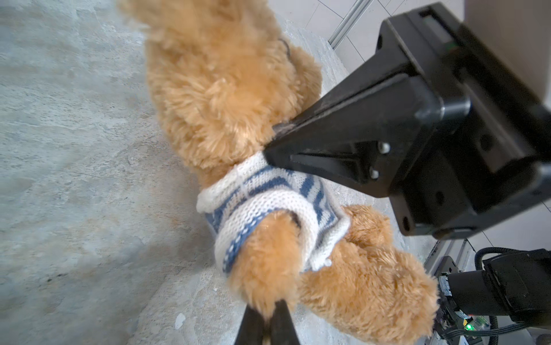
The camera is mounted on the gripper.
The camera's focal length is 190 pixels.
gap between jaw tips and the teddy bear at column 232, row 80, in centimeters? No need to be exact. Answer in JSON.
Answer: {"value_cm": 9}
